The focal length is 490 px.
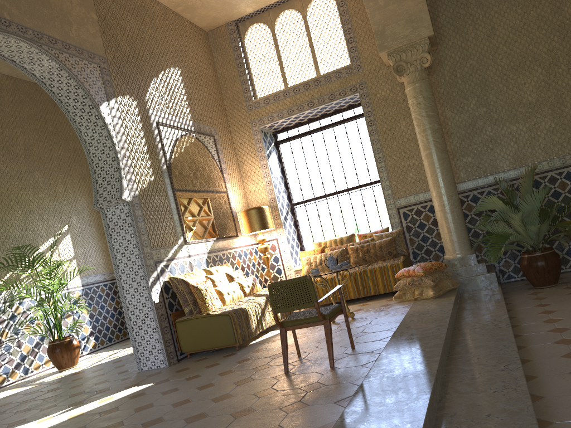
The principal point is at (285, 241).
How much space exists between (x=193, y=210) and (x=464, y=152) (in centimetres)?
650

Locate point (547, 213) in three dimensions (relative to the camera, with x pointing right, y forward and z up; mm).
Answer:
(5278, 9954, 573)

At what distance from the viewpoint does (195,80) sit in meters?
12.5

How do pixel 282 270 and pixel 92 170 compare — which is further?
pixel 282 270

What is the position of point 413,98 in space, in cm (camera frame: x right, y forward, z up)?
(286, 1102, 319)

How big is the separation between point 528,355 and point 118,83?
8371mm

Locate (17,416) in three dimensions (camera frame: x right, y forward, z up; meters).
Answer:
(-4.28, 7.88, -2.79)

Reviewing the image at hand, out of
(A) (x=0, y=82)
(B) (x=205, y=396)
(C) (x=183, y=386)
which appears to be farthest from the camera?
(A) (x=0, y=82)

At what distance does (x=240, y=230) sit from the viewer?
12882mm

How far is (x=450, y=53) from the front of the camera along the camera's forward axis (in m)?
11.5

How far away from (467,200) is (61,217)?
1095cm

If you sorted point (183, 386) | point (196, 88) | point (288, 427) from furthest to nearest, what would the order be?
1. point (196, 88)
2. point (183, 386)
3. point (288, 427)

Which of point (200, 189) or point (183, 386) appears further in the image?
point (200, 189)

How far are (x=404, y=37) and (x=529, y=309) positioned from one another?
6292mm

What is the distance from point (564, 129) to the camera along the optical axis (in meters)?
10.8

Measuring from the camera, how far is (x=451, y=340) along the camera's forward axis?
22.6ft

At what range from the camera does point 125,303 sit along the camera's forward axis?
9193mm

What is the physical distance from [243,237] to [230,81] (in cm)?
438

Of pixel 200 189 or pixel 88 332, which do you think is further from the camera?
pixel 88 332

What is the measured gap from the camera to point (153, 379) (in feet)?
27.0

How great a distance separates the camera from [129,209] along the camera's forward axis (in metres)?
9.00

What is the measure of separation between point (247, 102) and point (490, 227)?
709cm

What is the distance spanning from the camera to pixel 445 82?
11585mm
